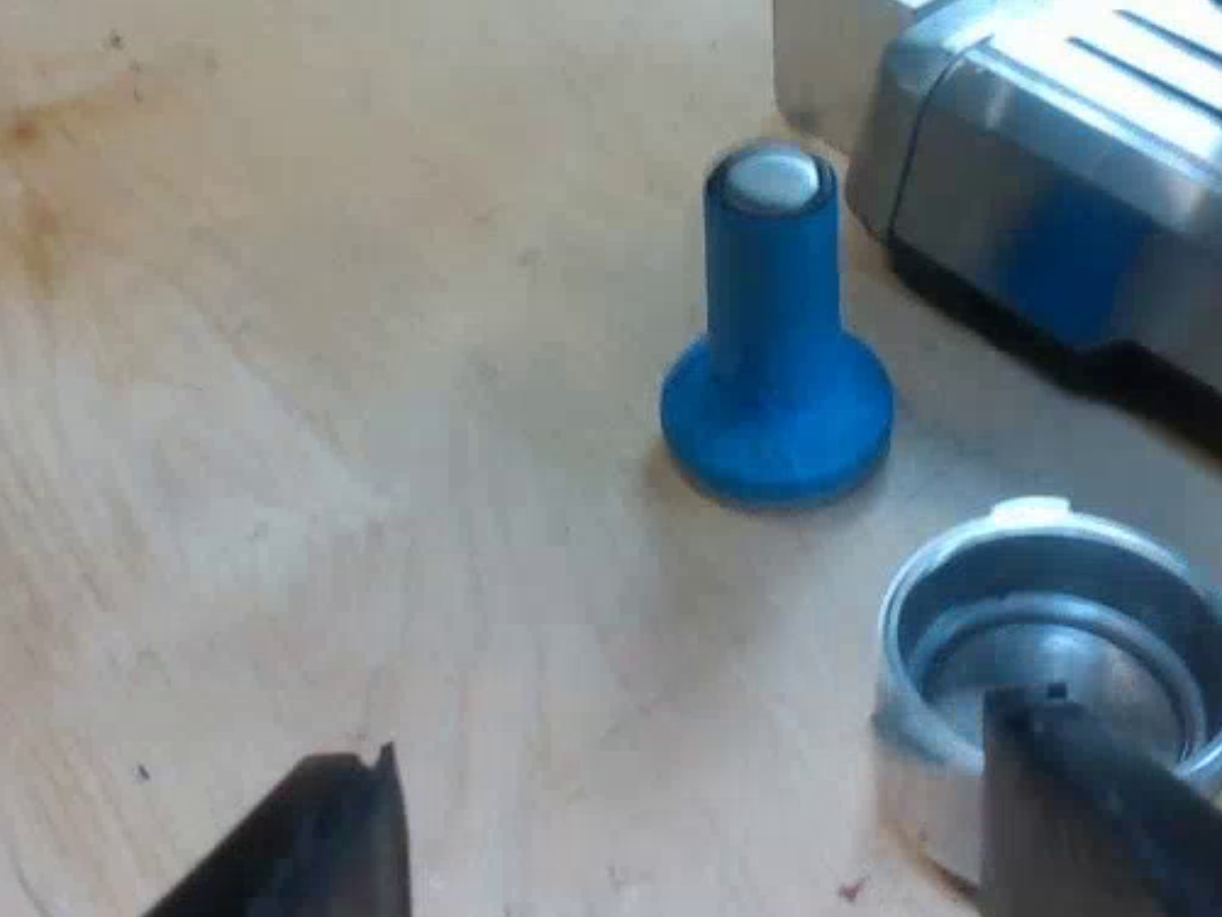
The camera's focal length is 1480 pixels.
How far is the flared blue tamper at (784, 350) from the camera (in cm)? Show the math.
True span ≈ 7.3 cm
Edges: (763, 507), (811, 151)
Span in pixels = √((811 - 763)² + (507 - 151)²) = 359 px
Distance from the camera = focal length · true span / span in pixels = 1480 · 7.3 / 359 = 30.1 cm
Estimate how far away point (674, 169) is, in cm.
39.6
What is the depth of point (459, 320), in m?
0.363
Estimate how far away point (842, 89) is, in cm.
37.9
